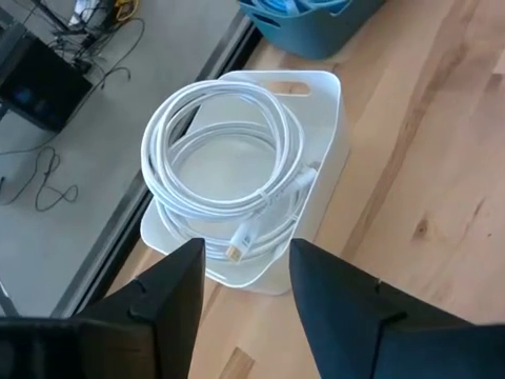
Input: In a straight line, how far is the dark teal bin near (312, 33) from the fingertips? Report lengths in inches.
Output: Roughly 12.9 in
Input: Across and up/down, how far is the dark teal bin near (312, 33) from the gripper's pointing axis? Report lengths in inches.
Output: 3.9 in right, then 3.6 in up
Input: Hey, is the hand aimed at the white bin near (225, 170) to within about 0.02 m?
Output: No
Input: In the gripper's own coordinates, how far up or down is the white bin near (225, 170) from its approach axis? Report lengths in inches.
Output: 1.5 in down
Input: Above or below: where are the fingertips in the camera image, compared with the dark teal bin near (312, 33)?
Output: Below
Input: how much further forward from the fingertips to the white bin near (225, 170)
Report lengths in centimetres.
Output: Roughly 22.7 cm
